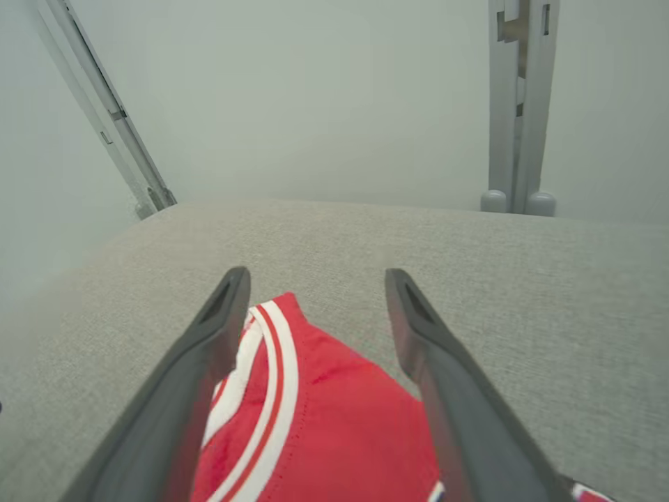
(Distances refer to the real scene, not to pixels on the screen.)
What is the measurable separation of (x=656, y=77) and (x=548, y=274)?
36.2cm

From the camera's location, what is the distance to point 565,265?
271 millimetres

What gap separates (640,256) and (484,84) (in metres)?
0.36

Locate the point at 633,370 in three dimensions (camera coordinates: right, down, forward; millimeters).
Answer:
(158, 63, 191)

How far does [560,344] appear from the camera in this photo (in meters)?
0.21

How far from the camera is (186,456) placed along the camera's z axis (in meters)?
0.06

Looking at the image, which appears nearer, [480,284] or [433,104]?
[480,284]

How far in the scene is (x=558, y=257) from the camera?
0.28 m

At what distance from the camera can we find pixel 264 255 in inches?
15.25

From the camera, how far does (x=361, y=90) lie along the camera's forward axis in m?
0.61

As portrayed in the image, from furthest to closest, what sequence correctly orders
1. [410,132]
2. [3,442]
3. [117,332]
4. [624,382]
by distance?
1. [410,132]
2. [117,332]
3. [3,442]
4. [624,382]

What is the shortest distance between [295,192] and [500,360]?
0.67m

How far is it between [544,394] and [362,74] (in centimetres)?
56.2

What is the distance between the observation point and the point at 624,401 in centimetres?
17.8

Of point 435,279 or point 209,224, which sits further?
point 209,224

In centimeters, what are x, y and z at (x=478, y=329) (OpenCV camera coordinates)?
(9.4, 5.1, 23.5)

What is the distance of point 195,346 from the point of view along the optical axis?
81mm
